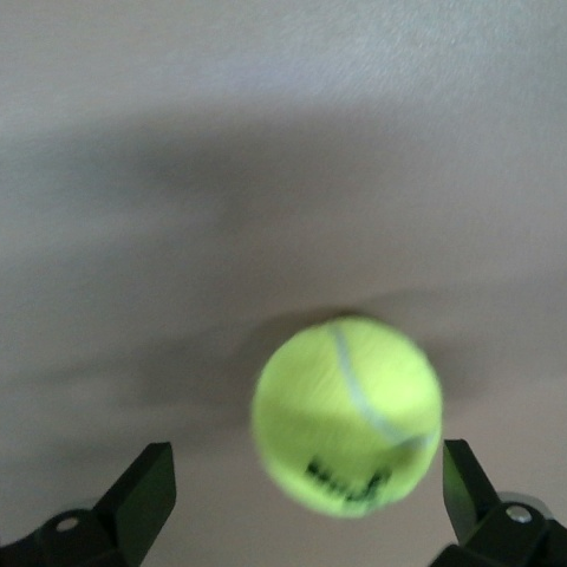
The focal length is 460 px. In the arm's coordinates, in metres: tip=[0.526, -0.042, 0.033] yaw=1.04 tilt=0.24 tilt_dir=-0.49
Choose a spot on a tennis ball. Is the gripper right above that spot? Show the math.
Tennis ball: pixel (349, 396)
Where the gripper would land: (309, 451)
Offset right in the image ~ 0.013 m
Offset up in the image ~ 0.035 m
Image right, in the arm's axes = (cos(yaw), sin(yaw)) = (cos(1.04), sin(1.04)) = (0.506, 0.862)
Image up, in the arm's axes = (-sin(yaw), cos(yaw)) = (-0.862, 0.506)
Move = offset right * image right + offset up * image up = 0.013 * (0.506, 0.862) + 0.035 * (-0.862, 0.506) = (-0.024, 0.029) m
Target = tip + move = (0.526, -0.042) + (-0.024, 0.029) = (0.502, -0.013) m
Length of the move = sqrt((-0.024)**2 + 0.029**2) = 0.038 m
Lined up (within 0.02 m)? 0.038 >= 0.02, so no
